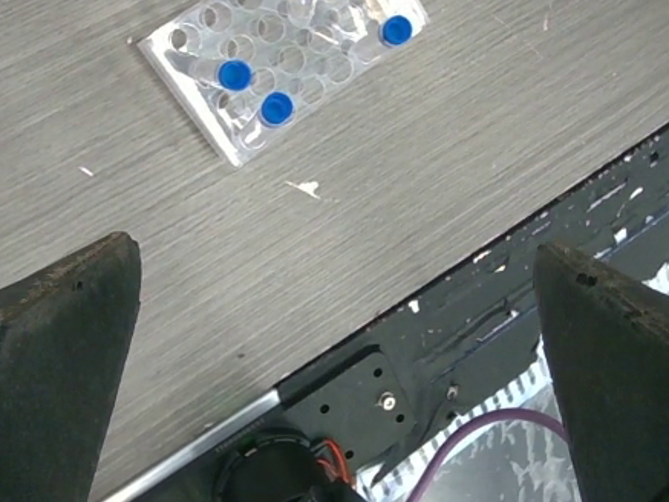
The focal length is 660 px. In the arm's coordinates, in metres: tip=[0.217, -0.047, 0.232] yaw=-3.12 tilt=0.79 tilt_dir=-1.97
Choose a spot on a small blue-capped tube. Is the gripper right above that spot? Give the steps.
Small blue-capped tube: at (225, 74)
Where the gripper would land: (180, 137)
Error right in the picture ~ 0.007 m
Error up in the picture ~ 0.036 m
Picture right, in the arm's axes = (cos(yaw), sin(yaw)) = (cos(-3.12), sin(-3.12)) = (-1.000, -0.022)
Picture up, in the arm's axes = (-sin(yaw), cos(yaw)) = (0.022, -1.000)
Move = error right * picture right + error up * picture up = 0.007 * (-1.000, -0.022) + 0.036 * (0.022, -1.000) = (-0.006, -0.036) m
Goal = tip + move = (0.217, -0.047) + (-0.006, -0.036) = (0.211, -0.083) m
Length of the move = sqrt((-0.006)**2 + (-0.036)**2) = 0.036 m
Lined up (within 0.02 m)? 0.036 >= 0.02, so no
